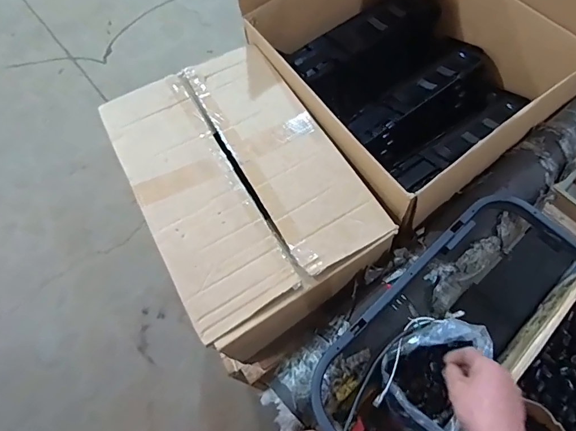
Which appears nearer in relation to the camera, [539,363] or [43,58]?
[539,363]

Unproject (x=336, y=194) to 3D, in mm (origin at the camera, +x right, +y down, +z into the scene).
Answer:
(87, -39, 695)

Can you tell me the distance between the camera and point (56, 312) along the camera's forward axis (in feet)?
5.386

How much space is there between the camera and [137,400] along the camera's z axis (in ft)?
4.966

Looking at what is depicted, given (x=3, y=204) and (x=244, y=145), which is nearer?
(x=244, y=145)

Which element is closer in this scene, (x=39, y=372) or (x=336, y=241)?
(x=336, y=241)

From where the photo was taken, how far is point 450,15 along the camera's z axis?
0.957 meters

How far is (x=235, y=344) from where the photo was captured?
2.095 feet

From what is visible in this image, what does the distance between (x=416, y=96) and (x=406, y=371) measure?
24.63 inches

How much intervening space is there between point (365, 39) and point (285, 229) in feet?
1.810

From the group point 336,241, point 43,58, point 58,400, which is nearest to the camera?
point 336,241

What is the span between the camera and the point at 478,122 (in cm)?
90.7

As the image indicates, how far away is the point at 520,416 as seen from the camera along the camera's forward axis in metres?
0.489

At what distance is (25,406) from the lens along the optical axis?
5.087 feet

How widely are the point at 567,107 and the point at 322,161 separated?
53.8cm

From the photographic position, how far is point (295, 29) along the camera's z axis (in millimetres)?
914

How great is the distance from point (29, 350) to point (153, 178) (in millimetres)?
1203

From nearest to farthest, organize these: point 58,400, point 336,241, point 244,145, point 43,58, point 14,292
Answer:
point 336,241
point 244,145
point 58,400
point 14,292
point 43,58

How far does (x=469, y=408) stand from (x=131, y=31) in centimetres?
243.0

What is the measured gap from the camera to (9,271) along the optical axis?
1.876m

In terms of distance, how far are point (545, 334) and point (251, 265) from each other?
18.62 inches

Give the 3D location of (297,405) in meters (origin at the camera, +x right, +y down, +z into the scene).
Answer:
(0.019, 0.272, 0.620)

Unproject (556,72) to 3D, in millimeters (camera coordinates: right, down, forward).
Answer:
(622, -330, 827)
